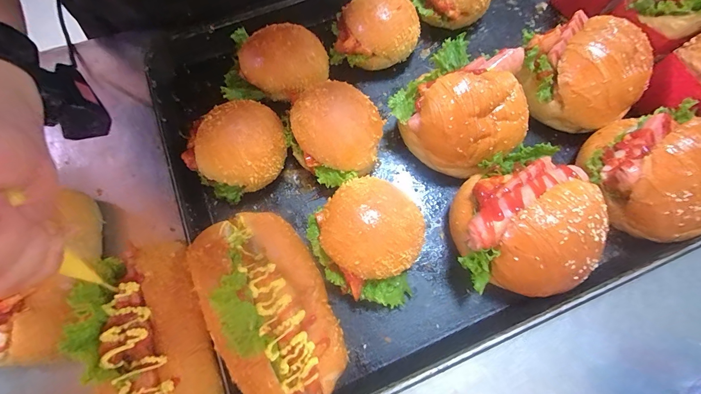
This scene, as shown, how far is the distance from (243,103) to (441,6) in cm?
24.1

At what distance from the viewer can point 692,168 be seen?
0.747 ft

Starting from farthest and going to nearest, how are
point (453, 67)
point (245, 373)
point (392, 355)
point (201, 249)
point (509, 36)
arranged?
point (509, 36) > point (453, 67) > point (392, 355) > point (201, 249) > point (245, 373)

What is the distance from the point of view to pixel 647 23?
292mm

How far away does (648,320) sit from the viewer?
0.28 meters

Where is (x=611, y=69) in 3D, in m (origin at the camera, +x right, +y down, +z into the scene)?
(0.226, -0.111, 0.266)

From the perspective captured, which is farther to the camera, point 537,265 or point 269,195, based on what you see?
point 269,195

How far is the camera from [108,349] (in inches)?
8.11

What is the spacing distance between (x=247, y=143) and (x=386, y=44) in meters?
0.17

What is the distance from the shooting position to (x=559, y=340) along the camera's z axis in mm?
263

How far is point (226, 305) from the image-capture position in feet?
0.68

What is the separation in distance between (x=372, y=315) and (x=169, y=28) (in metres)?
0.39

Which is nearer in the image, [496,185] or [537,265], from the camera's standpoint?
[537,265]

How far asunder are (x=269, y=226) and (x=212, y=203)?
0.10 m

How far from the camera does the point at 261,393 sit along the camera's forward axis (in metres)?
0.21

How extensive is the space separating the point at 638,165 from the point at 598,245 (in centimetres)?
8.2

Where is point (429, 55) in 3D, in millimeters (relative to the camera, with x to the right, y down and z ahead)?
(93, -166, 360)

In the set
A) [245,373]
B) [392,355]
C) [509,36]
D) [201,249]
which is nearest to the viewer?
[245,373]

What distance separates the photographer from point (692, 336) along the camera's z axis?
0.897 feet

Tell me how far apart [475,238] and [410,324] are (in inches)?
3.82

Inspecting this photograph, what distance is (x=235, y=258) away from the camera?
0.22 m

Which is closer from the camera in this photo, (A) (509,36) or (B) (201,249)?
(B) (201,249)

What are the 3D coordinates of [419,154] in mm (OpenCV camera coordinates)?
(69, -43, 306)
